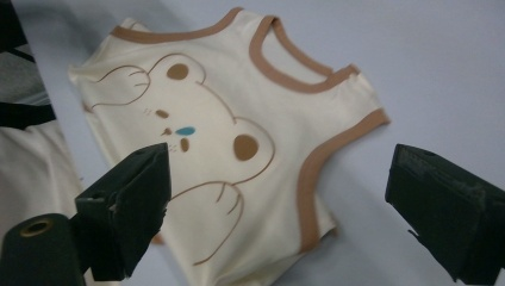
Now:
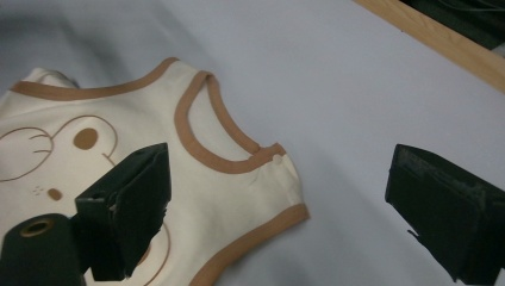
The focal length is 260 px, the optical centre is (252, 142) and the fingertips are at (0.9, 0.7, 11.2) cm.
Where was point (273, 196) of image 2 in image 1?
[355, 106]
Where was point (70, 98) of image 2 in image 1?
[158, 41]
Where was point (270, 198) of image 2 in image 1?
[353, 107]
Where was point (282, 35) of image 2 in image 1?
out of view
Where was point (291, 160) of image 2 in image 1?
[365, 77]
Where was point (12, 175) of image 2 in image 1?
[122, 102]
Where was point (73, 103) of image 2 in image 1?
[160, 45]
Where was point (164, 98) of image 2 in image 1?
[237, 40]
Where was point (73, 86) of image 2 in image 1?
[159, 31]
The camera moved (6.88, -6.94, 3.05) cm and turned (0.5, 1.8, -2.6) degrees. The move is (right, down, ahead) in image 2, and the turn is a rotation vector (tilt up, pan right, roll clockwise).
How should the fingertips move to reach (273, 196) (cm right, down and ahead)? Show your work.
In image 1: (355, 106)
Lens distortion: small
Corrected for the turn = (355, 106) rotated by (-0.5, -1.8, 2.6) degrees = (347, 113)
Disparity in y = 113 - 196 = -83 px
Pixels from centre = 113 - 142 = -29 px
Depth = (focal length * move down - pixels from centre * move ahead) / disparity = (260 * (-6.94) - (-29) * 3.05) / (-83) = (-1804.4 - (-88.45)) / (-83) = -1715.95 / (-83) = 20.7 cm
Right of the camera = (x - centre x) * depth / focal length = (273 - 252) * 20.7 / 260 = 1.7 cm
Down from the camera = (y - centre y) * depth / focal length = (196 - 142) * 20.7 / 260 = 4.3 cm
Offset = (right, down, depth) - fingertips = (1.7, 4.3, 20.7) - (0.9, 0.7, 11.2) = (0.8, 3.6, 9.5) cm
Between the fingers? no
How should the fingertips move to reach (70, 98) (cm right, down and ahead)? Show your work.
In image 1: (158, 41)
Lens distortion: small
Corrected for the turn = (158, 41) rotated by (-0.5, -1.8, 2.6) degrees = (154, 38)
Disparity in x = 154 - 70 = 84 px
Pixels from centre = 154 - 252 = -98 px
Depth = (focal length * move right - pixels from centre * move ahead) / disparity = (260 * 6.88 - (-98) * 3.05) / 84 = (1788.8 - (-298.9)) / 84 = 2087.7 / 84 = 24.9 cm
Right of the camera: about -17.6 cm
Down from the camera: about -4.3 cm
Offset = (right, down, depth) - fingertips = (-17.6, -4.3, 24.9) - (0.9, 0.7, 11.2) = (-18.5, -5.0, 13.7) cm
Between the fingers? no
